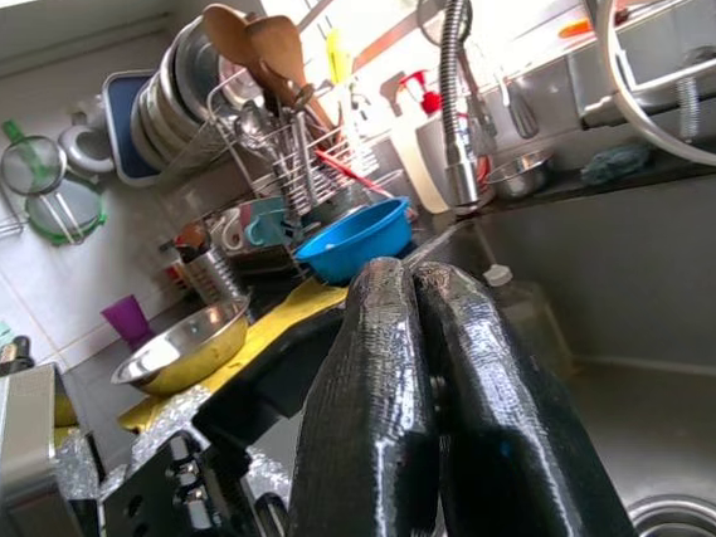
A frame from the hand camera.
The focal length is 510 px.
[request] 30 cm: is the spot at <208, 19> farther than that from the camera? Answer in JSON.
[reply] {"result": true}
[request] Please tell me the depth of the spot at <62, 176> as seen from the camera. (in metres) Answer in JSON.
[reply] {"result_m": 1.002}
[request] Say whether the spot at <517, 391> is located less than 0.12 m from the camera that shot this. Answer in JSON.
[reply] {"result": true}
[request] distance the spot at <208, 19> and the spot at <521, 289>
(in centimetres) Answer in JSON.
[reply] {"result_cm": 52.6}
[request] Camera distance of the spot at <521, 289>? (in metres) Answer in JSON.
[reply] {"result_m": 0.617}
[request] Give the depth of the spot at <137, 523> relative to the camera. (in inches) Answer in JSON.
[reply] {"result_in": 5.9}
